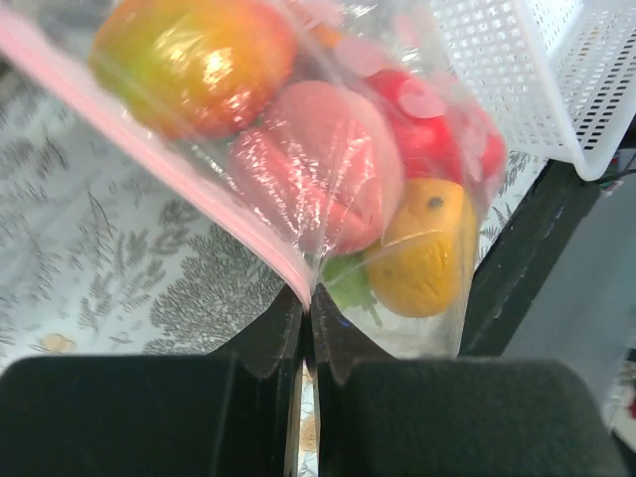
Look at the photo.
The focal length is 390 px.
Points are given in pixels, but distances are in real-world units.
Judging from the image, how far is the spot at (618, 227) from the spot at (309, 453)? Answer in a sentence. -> The estimated distance from the spot at (309, 453) to the spot at (618, 227) is 66 cm.
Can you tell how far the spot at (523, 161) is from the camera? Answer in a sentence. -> Along the camera's viewing axis, the spot at (523, 161) is 48 cm out.
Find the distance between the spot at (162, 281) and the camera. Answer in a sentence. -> Measured from the camera, the spot at (162, 281) is 26 cm away.
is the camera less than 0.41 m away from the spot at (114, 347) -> Yes
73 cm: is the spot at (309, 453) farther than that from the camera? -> No
